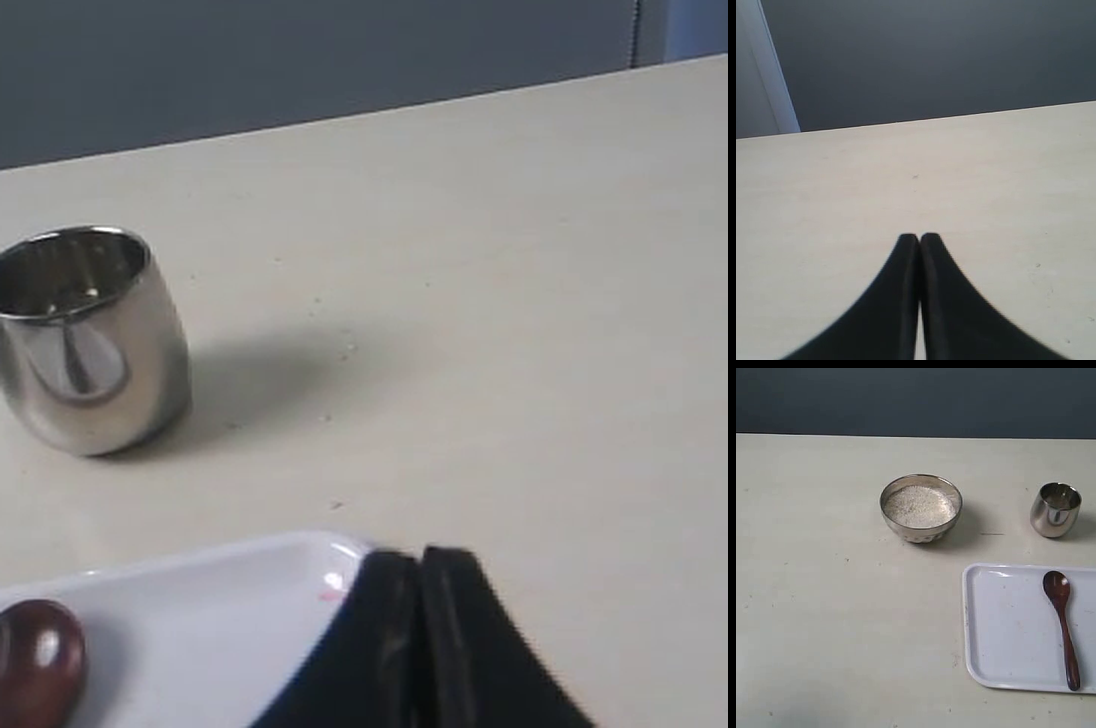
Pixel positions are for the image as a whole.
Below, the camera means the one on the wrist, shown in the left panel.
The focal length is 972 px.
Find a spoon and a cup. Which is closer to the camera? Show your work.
Spoon: pixel (8, 699), depth ~ 29.4 cm
Cup: pixel (85, 337), depth ~ 35.9 cm
Compare the depths: 29.4 < 35.9
Closer: spoon
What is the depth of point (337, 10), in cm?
82.0
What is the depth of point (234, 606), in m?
0.33
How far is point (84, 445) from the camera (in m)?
0.39
